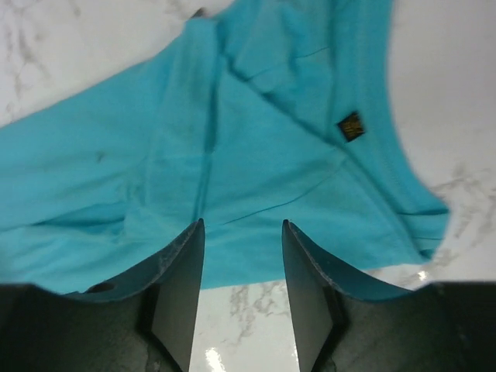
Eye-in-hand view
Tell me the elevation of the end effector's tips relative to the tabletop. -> about 3.9 inches
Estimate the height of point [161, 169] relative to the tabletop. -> about 0.7 inches
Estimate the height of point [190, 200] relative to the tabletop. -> about 0.6 inches
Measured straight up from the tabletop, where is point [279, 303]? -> about 0.0 inches
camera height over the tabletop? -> about 9.2 inches
